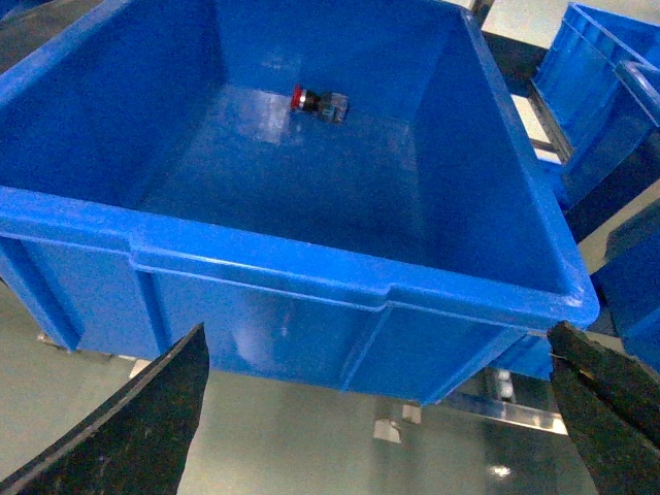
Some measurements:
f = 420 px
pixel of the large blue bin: (340, 290)
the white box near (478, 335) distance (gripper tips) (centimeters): Not visible.
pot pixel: Not found.
